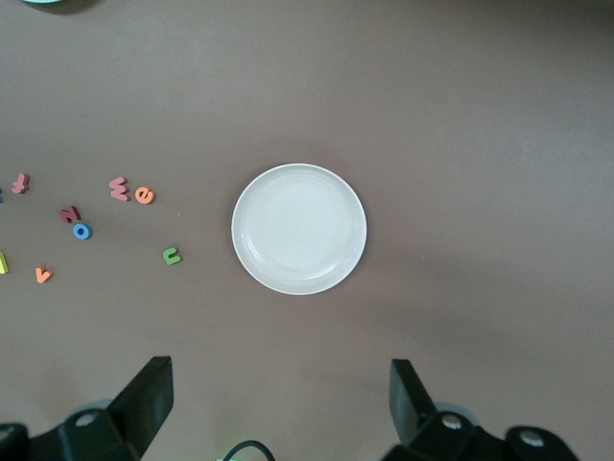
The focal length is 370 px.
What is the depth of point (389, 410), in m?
0.642
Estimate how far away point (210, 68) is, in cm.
52.2
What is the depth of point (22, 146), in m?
0.558
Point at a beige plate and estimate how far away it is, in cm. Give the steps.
Pixel: (297, 229)
Opposite edges: (231, 229), (366, 229)
Size in the image = 366 - 231 = 135 px
Physical size ≈ 19.9 cm
Distance from the camera = focal length × physical size / size in the image = 370 × 19.9 / 135 = 54.5 cm
